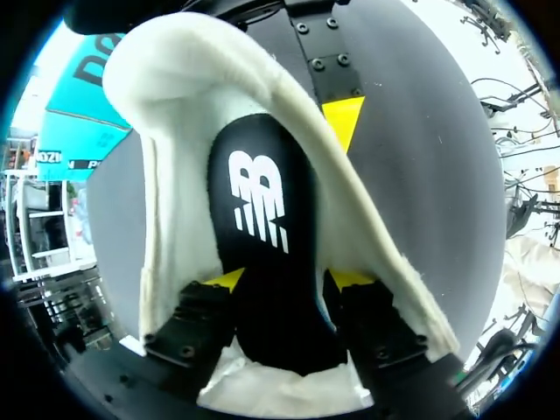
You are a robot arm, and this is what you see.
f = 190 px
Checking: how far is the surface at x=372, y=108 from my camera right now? 116mm
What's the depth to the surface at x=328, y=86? 67mm
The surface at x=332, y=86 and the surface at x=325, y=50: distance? 20mm
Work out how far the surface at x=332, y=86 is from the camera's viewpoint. 67mm
